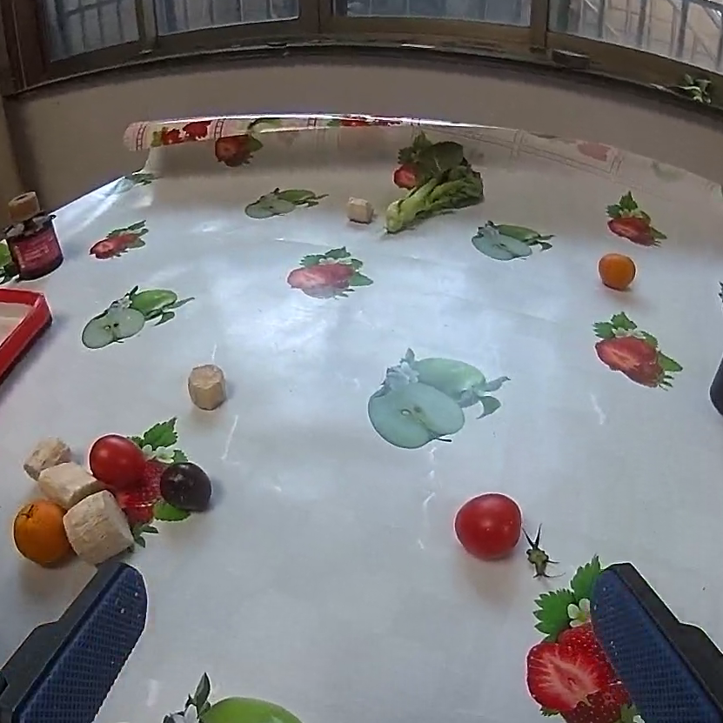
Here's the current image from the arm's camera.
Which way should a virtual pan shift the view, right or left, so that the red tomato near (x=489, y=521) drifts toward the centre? Right
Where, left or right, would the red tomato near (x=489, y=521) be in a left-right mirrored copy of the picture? Left
